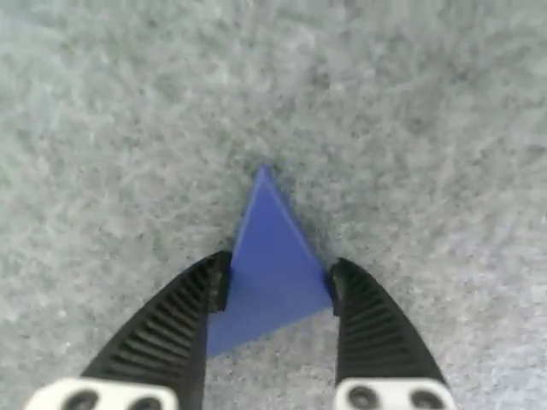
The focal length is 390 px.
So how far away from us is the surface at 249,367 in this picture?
The surface at 249,367 sits about 13.6 cm away.

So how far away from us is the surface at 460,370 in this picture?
The surface at 460,370 sits about 14.0 cm away.

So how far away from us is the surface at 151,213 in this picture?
The surface at 151,213 sits about 11.4 cm away.

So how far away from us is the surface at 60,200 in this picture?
The surface at 60,200 sits about 11.2 cm away.

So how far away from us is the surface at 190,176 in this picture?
The surface at 190,176 sits about 11.1 cm away.

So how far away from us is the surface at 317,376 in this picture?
The surface at 317,376 sits about 13.8 cm away.

